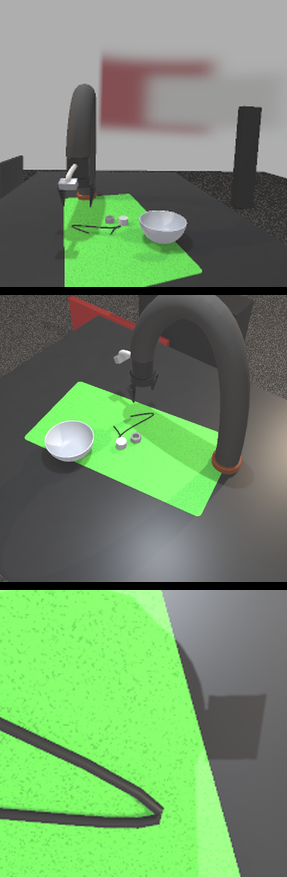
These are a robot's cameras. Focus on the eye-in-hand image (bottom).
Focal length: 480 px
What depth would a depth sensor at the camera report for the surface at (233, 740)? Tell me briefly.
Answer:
Looks like 7.6 inches.
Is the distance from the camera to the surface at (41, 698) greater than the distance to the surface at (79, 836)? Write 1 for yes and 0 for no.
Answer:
0
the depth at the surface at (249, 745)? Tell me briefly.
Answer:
I'd say 7.6 inches.
